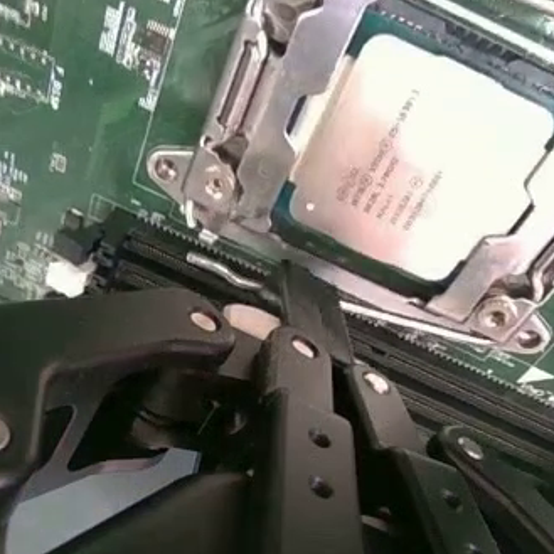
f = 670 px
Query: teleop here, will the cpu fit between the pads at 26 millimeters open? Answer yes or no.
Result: No.
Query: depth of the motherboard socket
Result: 145 millimeters.
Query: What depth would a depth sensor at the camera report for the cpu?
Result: 128 millimeters.
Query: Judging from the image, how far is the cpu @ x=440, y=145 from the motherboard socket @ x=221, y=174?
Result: 46 millimeters.
